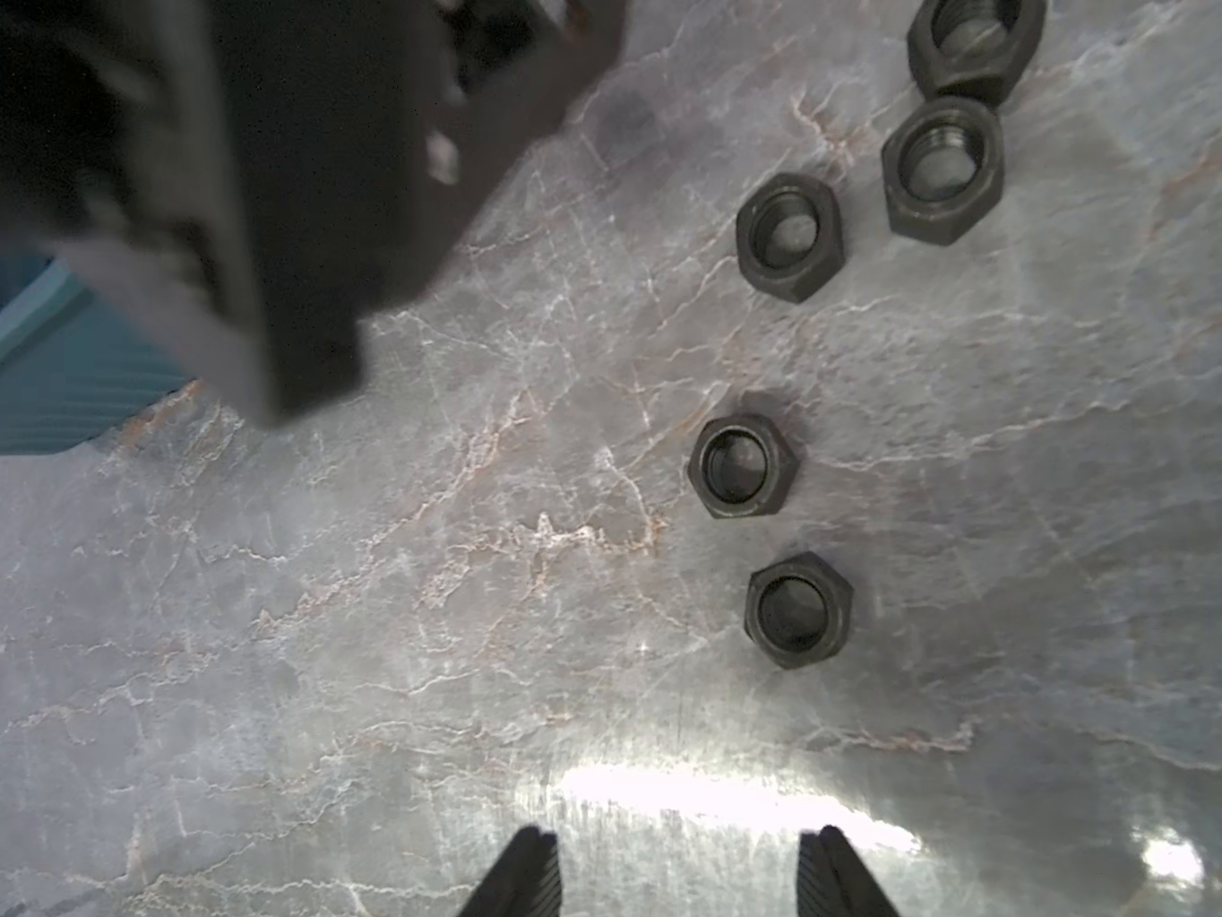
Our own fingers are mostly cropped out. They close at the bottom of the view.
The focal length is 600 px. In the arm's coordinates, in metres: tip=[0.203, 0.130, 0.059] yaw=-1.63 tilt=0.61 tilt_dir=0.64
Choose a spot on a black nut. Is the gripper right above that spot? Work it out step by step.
Black nut: at (802, 595)
Where the gripper would land: (757, 758)
Gap right in the picture ≈ 0.012 m
Gap up in the picture ≈ 0.037 m
Picture right, in the arm's axes = (cos(yaw), sin(yaw)) = (cos(-1.63), sin(-1.63)) = (-0.059, -0.998)
Picture up, in the arm's axes = (-sin(yaw), cos(yaw)) = (0.998, -0.059)
Move = gap right * picture right + gap up * picture up = 0.012 * (-0.059, -0.998) + 0.037 * (0.998, -0.059) = (0.036, -0.014) m
Target = tip + move = (0.203, 0.130) + (0.036, -0.014) = (0.239, 0.116) m
Length of the move = sqrt(0.036^2 + (-0.014)^2) = 0.039 m
Lined up (within 0.02 m)? 0.039 >= 0.02, so no
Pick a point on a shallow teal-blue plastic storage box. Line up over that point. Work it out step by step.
Shallow teal-blue plastic storage box: at (55, 371)
Where the gripper would land: (757, 758)
Gap right in the picture ≈ -0.199 m
Gap up in the picture ≈ 0.090 m
Picture right, in the arm's axes = (cos(yaw), sin(yaw)) = (cos(-1.63), sin(-1.63)) = (-0.059, -0.998)
Picture up, in the arm's axes = (-sin(yaw), cos(yaw)) = (0.998, -0.059)
Move = gap right * picture right + gap up * picture up = -0.199 * (-0.059, -0.998) + 0.090 * (0.998, -0.059) = (0.102, 0.193) m
Target = tip + move = (0.203, 0.130) + (0.102, 0.193) = (0.305, 0.323) m
Length of the move = sqrt(0.102^2 + 0.193^2) = 0.218 m
Lined up to begin with (within 0.02 m)? 0.218 >= 0.02, so no
